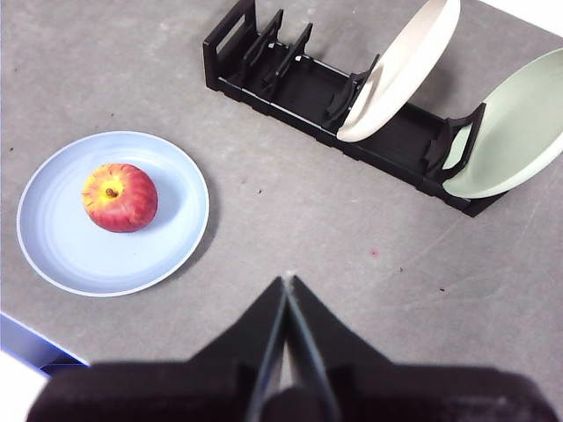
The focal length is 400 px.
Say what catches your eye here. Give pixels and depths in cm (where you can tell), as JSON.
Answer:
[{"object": "blue plate", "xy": [168, 238], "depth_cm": 46.3}, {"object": "beige plate", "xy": [401, 65]}, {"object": "table", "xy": [290, 211], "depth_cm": 49.8}, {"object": "pale green plate", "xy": [520, 133], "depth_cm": 46.1}, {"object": "red apple", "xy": [120, 196], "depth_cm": 40.2}, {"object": "black plate rack", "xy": [299, 87], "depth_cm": 57.1}]

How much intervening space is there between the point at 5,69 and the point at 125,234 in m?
0.289

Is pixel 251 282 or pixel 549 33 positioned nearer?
pixel 251 282

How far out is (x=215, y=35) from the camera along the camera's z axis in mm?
493

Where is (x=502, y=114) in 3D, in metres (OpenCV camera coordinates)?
(0.272, -0.121, 0.506)

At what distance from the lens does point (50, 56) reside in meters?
0.541

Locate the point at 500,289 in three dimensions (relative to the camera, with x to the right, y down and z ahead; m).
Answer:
(0.261, 0.099, 0.491)

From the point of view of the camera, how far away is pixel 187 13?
609 mm

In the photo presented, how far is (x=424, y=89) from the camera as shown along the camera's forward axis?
61.0cm

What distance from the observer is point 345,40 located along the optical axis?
2.066 ft

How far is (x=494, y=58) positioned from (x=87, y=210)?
0.649m

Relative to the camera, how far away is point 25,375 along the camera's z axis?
0.383 metres

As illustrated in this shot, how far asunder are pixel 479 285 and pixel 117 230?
0.427 meters

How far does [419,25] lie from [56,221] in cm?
45.1

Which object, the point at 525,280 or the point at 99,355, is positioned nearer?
the point at 99,355

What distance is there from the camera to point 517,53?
2.190 feet

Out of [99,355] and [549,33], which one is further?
[549,33]

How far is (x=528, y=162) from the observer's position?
0.391 m
